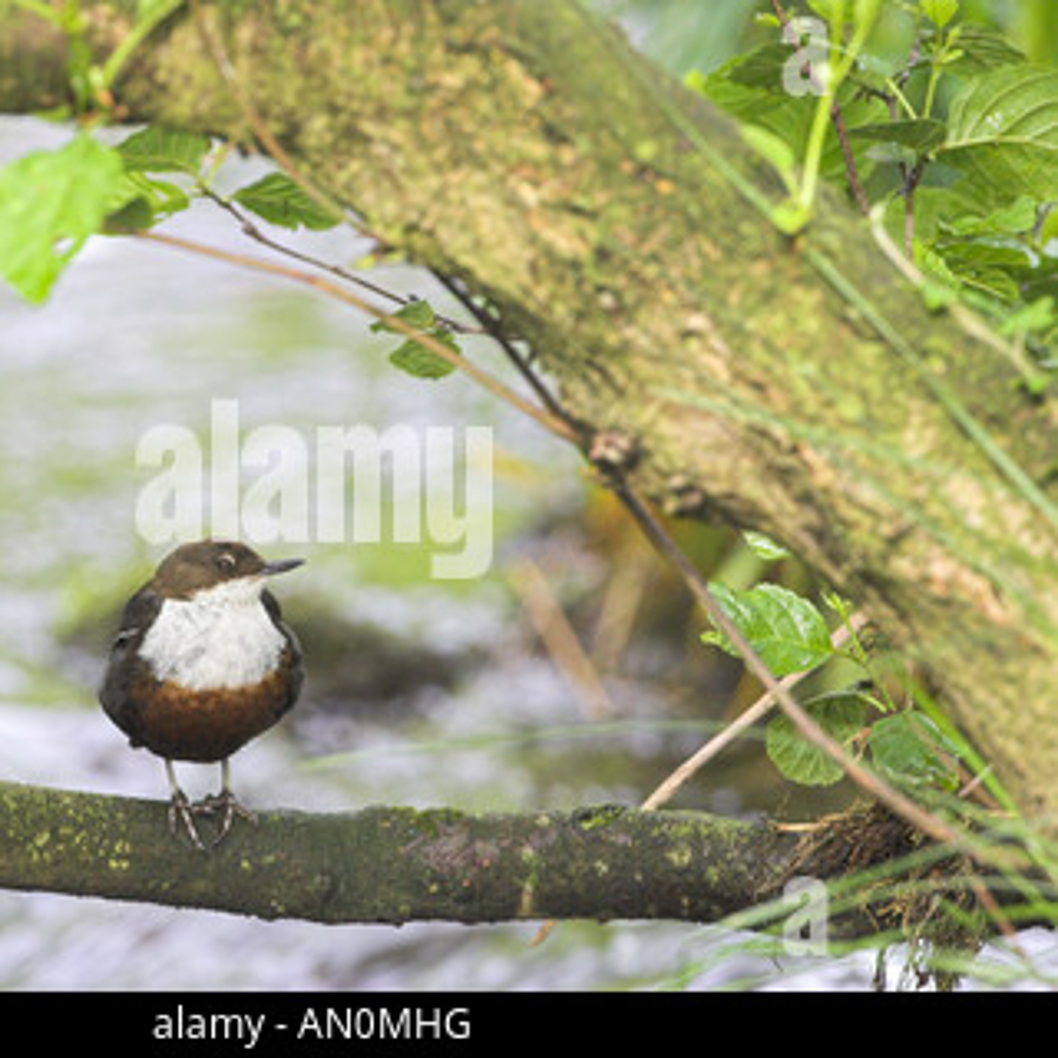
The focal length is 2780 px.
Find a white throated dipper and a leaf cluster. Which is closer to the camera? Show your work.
White throated dipper: pixel (203, 666), depth ≈ 151.7 cm
Leaf cluster: pixel (838, 709), depth ≈ 126.3 cm
Depths: 126.3 < 151.7
Closer: leaf cluster
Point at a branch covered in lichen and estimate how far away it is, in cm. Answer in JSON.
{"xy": [233, 871], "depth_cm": 128.5}
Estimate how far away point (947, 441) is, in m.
0.97
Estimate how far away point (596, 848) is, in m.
1.27
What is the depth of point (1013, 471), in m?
0.96
